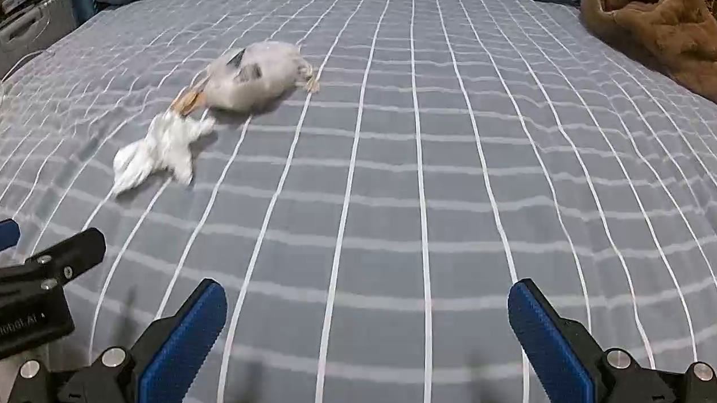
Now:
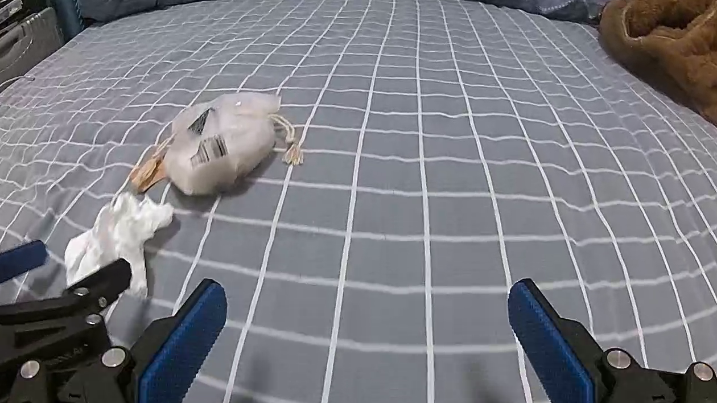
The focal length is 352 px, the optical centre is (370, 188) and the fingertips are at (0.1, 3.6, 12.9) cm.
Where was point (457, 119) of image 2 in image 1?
[448, 89]
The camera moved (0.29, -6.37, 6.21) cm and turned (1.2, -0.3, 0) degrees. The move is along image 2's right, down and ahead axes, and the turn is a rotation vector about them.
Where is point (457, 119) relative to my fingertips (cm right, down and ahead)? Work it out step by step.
In image 1: (448, 89)
Lens distortion: too large to triangulate
Depth by eye ≈ 32.1 cm
Right of the camera ≈ 8.2 cm
Down from the camera ≈ -6.5 cm
From the fingertips = (right, down, depth) - fingertips = (8.2, -6.5, 32.1) - (0.1, 3.6, 12.9) = (8.1, -10.1, 19.2) cm
Would closing now pinch that exact spot? no
